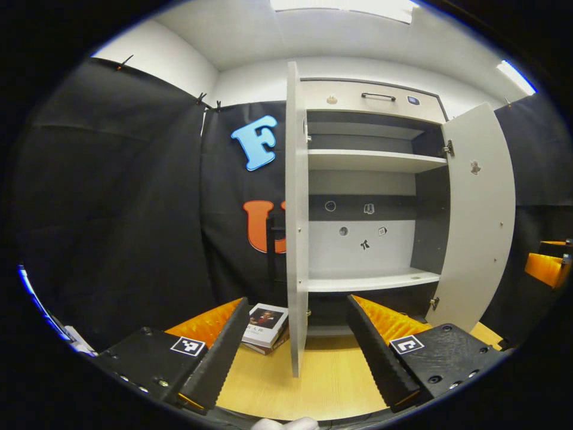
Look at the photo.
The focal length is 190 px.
> depth of the surface at x=386, y=169 relative to the white shoe cabinet at x=368, y=161, how much more
Report lengths in mm.
119
> depth of the surface at x=243, y=281 relative to the book at x=265, y=322, how much more
Report lengths in mm.
361
> depth of the surface at x=421, y=178 relative to the surface at x=389, y=349, how much more
Report lengths in mm.
574
> depth of the surface at x=193, y=253 relative to the handle at x=378, y=95, how much more
Report lengths in mm.
422
> Tell me the distance from the viewpoint to the surface at x=321, y=355. Report lengths in mm.
517
> Compute the depth of the surface at x=376, y=86 in camera coordinates. Report lengths in mm.
431
